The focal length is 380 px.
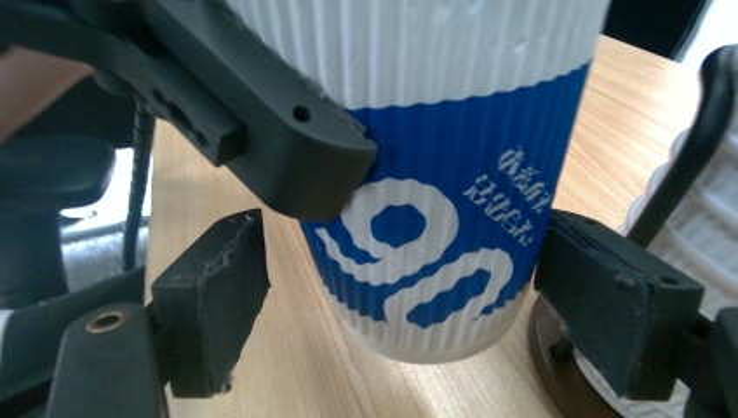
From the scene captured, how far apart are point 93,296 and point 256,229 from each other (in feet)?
0.857

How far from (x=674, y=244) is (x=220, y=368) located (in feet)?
0.410

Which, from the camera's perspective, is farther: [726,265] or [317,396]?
[317,396]

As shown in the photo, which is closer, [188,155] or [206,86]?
[206,86]

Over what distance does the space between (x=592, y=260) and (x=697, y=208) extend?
57mm

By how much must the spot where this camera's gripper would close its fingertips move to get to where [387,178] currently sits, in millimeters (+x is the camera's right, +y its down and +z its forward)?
(-6, -11, -52)

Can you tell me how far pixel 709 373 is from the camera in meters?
0.056

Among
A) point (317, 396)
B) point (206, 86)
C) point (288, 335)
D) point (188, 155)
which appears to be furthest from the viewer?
point (188, 155)

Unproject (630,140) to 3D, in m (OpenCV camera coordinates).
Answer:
(0.223, -0.058, 0.320)

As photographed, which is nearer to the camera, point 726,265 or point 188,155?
point 726,265

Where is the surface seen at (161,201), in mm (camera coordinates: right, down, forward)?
(-140, -5, 254)

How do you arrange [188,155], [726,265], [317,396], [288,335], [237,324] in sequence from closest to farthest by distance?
[237,324], [726,265], [317,396], [288,335], [188,155]

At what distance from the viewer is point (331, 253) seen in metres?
0.077

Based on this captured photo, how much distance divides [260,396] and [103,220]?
1.188m

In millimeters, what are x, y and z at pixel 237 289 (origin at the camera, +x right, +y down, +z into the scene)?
(-27, 17, 77)

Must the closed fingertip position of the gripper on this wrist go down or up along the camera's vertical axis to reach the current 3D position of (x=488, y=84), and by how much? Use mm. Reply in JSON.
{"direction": "up", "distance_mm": 24}

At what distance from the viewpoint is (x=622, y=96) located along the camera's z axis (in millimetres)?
385

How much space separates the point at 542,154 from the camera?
6.8 cm

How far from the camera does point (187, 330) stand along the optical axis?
0.210 feet

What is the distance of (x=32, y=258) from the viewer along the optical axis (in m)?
0.331

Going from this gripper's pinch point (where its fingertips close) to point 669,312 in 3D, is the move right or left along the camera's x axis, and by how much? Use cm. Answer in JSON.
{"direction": "right", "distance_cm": 4.0}

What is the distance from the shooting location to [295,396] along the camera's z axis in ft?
0.525

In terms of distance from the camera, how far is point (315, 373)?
0.167m

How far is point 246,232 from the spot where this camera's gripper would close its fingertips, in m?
0.046

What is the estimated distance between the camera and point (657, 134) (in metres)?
0.327

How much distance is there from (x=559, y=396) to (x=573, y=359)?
0.017 m

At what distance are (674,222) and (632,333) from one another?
65 millimetres
